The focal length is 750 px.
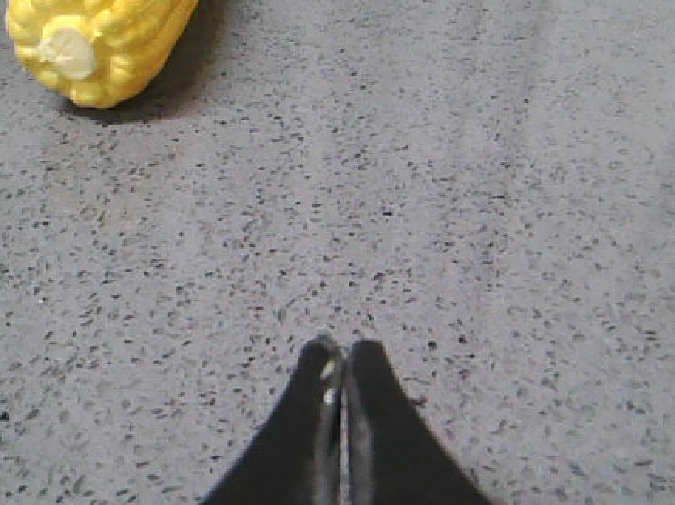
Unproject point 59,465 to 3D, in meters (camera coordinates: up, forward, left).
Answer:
(-0.042, 0.156, 0.055)

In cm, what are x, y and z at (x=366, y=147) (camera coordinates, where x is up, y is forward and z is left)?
(3.4, 24.5, -1.0)

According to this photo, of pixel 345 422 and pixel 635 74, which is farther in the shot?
pixel 635 74

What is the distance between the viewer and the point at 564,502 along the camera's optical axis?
0.506 feet

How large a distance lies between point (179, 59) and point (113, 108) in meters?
0.04

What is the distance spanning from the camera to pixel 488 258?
207 millimetres

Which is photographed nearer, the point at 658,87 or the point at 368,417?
the point at 368,417

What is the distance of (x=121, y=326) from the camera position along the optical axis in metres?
0.18

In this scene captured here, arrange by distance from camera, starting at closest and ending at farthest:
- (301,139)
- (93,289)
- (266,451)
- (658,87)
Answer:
(266,451) < (93,289) < (301,139) < (658,87)

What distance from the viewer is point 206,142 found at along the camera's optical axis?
0.799ft

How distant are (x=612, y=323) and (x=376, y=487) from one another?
0.13m

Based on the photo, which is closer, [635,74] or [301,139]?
[301,139]

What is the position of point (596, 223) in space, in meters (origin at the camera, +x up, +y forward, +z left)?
(0.009, 0.221, -0.076)

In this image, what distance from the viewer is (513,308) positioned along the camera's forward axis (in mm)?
193

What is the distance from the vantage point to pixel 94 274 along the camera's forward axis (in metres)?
0.20

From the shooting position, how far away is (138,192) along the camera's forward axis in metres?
0.22

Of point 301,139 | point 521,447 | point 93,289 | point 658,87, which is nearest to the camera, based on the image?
point 521,447

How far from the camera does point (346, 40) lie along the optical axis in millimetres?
303

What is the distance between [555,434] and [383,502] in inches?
3.98

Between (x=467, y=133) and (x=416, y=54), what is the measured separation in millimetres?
58

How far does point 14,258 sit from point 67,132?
0.06 m

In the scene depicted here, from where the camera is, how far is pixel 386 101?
26.8cm

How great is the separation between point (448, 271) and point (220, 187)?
0.07 metres
